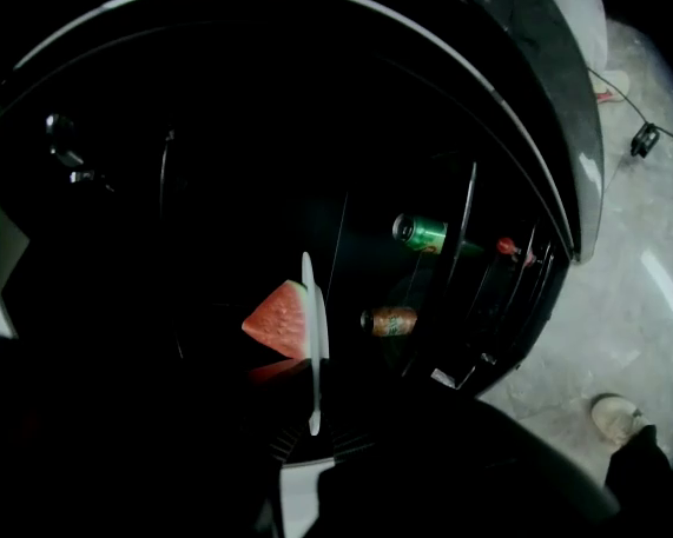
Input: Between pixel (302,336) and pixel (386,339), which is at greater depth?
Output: pixel (386,339)
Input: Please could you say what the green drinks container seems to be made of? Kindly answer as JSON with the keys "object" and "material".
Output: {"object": "green drinks container", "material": "metal"}
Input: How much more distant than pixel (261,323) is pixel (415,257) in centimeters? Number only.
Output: 21.9
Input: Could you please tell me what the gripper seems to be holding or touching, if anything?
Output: The gripper seems to be at the edge of a thin white item that looks like a plate seen from the side.
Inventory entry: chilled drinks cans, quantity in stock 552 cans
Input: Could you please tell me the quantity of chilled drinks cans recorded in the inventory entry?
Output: The inventory entry records 552 cans in stock.
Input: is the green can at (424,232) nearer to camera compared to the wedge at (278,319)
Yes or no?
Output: No.
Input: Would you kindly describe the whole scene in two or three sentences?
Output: A piece of watermelon sits beside a thin white plate-like item in a very dark area, with a green can and an orange-brown can nearby. A curved dark edge surrounds this area. To the right is a pale grey floor, where a person's light shoe and a black item on a cord can be seen.
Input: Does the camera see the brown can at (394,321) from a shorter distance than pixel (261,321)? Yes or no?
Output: No.
